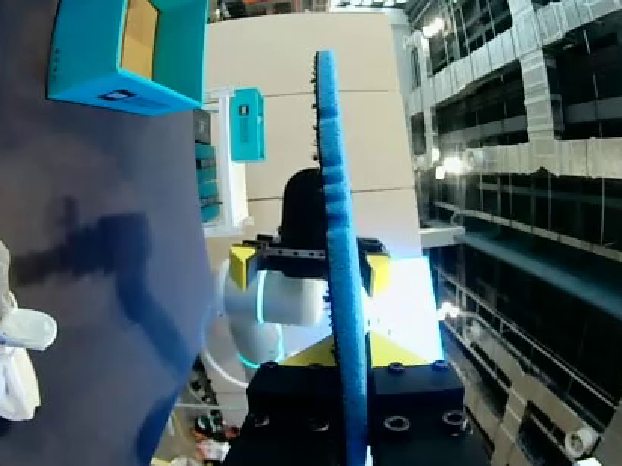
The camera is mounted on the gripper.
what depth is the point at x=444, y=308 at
6.71 metres
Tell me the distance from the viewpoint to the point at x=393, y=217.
2.27 metres
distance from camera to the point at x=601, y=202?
2.92 metres
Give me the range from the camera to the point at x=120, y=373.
0.46 metres
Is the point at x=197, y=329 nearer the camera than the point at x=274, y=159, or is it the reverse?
the point at x=197, y=329
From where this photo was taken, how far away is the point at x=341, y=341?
0.08 metres
